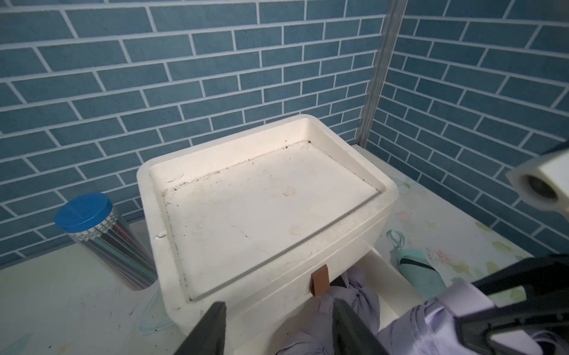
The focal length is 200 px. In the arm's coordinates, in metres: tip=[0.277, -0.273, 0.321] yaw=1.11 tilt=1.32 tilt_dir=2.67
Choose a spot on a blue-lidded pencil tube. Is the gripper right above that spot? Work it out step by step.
Blue-lidded pencil tube: at (95, 226)
Where the gripper would land: (277, 347)
Gap right in the picture ≈ -0.271 m
Gap up in the picture ≈ 0.156 m
Picture right, in the arm's axes = (cos(yaw), sin(yaw)) = (cos(1.11), sin(1.11)) = (0.445, 0.896)
Picture up, in the arm's axes = (-sin(yaw), cos(yaw)) = (-0.896, 0.445)
Move = gap right × picture right + gap up × picture up = -0.271 × (0.445, 0.896) + 0.156 × (-0.896, 0.445) = (-0.260, -0.173) m
Target = tip + move = (0.277, -0.273) + (-0.260, -0.173) = (0.017, -0.446) m
Distance to move = √((-0.260)² + (-0.173)²) = 0.312 m
Lined up (within 0.02 m)? 0.312 ≥ 0.02, so no
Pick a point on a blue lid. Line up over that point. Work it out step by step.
Blue lid: at (86, 211)
Where the gripper would land: (277, 347)
Gap right in the picture ≈ -0.288 m
Gap up in the picture ≈ 0.170 m
Picture right, in the arm's axes = (cos(yaw), sin(yaw)) = (cos(1.11), sin(1.11)) = (0.445, 0.896)
Picture up, in the arm's axes = (-sin(yaw), cos(yaw)) = (-0.896, 0.445)
Move = gap right × picture right + gap up × picture up = -0.288 × (0.445, 0.896) + 0.170 × (-0.896, 0.445) = (-0.280, -0.182) m
Target = tip + move = (0.277, -0.273) + (-0.280, -0.182) = (-0.003, -0.455) m
Distance to move = √((-0.280)² + (-0.182)²) = 0.334 m
Lined up before the move (within 0.02 m)? 0.334 ≥ 0.02, so no
